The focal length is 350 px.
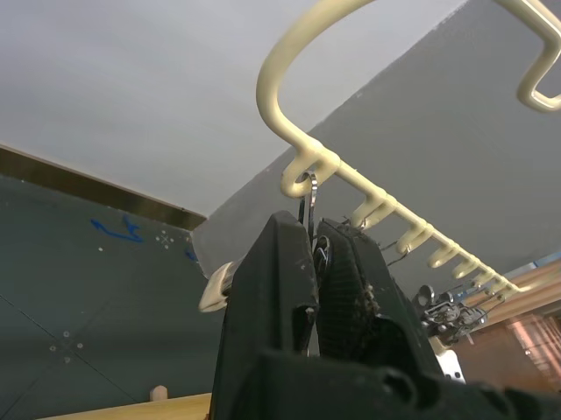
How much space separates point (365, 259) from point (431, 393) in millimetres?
30

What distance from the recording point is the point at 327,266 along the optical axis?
0.08 m

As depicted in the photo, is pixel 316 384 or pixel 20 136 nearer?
pixel 316 384

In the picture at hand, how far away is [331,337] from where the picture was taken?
0.232 ft

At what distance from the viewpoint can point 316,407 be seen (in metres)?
0.04

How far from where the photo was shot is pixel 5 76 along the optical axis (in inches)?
26.03

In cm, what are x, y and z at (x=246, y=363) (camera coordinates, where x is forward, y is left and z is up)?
(6.0, 0.6, -2.6)

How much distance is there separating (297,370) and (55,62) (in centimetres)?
83.5

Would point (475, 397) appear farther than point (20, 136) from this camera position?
No

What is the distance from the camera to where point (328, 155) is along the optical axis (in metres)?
0.12

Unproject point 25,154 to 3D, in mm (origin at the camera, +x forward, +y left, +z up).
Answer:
(801, 608, 133)

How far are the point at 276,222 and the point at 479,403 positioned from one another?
50 millimetres

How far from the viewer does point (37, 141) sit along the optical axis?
78.2 centimetres

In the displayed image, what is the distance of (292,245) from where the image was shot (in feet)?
0.24

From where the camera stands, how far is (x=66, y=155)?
2.725ft

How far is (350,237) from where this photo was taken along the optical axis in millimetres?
82

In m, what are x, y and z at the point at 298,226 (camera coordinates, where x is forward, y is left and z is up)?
(0.081, -0.004, -0.004)

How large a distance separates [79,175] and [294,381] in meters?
1.04

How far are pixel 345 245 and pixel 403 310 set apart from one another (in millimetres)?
20

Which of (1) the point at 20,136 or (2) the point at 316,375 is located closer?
(2) the point at 316,375

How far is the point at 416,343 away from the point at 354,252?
0.075 ft
